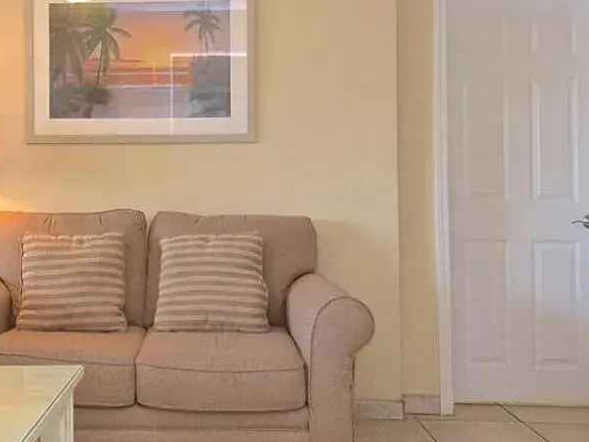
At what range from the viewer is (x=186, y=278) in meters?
3.33

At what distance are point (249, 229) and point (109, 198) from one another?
0.66 meters

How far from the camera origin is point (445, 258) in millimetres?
3980

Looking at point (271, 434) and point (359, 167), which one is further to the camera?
point (359, 167)

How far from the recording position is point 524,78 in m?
4.16

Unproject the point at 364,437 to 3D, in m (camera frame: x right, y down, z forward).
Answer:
(0.26, 0.85, 3.60)

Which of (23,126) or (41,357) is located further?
(23,126)

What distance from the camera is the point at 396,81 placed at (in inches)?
152

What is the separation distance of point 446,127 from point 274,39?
2.86ft

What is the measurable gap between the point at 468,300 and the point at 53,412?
2499 mm

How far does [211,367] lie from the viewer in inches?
114

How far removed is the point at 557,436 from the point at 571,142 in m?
1.32

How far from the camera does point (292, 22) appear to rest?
3791mm

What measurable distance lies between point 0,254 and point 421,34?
2.10 m

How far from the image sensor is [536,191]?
4184mm

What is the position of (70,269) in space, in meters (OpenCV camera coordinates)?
(-0.88, 0.19, 3.29)

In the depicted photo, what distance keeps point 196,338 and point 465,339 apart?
155 centimetres

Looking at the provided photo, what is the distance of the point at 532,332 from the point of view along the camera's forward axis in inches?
166

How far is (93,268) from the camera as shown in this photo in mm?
3314

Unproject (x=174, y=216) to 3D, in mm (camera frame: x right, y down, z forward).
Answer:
(-511, -18, 3597)
